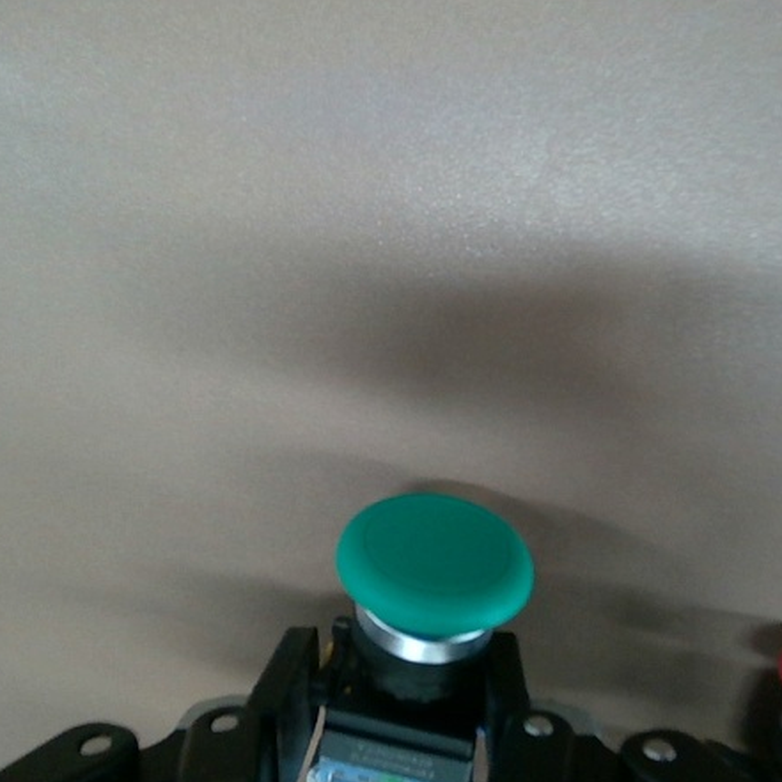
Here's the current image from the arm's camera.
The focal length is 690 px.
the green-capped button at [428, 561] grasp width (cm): 3.7
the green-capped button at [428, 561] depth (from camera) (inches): 5.1
